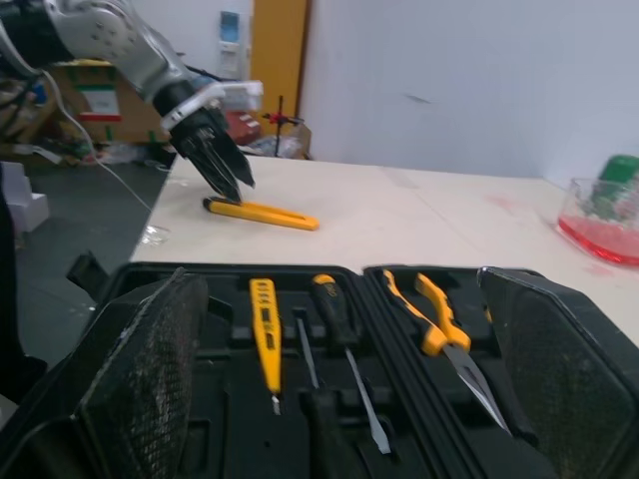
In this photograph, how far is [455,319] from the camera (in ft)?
0.982

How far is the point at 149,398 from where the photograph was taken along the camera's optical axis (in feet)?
0.207

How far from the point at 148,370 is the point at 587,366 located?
0.071 meters

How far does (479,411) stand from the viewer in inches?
8.86

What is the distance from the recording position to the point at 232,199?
0.464 m

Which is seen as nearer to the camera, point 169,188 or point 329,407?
point 329,407

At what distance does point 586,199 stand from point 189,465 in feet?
2.039

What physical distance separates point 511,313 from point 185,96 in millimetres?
421

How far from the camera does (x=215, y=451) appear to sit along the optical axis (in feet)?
0.625

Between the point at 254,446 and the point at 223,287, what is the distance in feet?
0.463

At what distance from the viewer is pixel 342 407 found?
0.219 m

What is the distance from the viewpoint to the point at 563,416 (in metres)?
0.067

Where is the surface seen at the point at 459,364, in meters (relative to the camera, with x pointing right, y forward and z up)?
(0.094, 0.254, -0.081)

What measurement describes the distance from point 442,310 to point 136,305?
27.1 centimetres

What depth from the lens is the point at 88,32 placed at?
0.365 metres

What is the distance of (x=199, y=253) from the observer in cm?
38.3

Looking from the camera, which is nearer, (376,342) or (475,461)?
(475,461)

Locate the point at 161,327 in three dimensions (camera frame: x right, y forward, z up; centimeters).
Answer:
(-2.7, 6.9, -1.5)

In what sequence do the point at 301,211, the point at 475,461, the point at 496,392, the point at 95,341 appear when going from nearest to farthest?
the point at 95,341 < the point at 475,461 < the point at 496,392 < the point at 301,211

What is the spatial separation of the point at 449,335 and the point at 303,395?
11.8 centimetres

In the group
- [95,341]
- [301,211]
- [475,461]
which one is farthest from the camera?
[301,211]

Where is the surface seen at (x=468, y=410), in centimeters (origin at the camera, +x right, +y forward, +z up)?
(8.9, 22.6, -9.9)

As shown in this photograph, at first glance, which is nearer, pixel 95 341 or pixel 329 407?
pixel 95 341
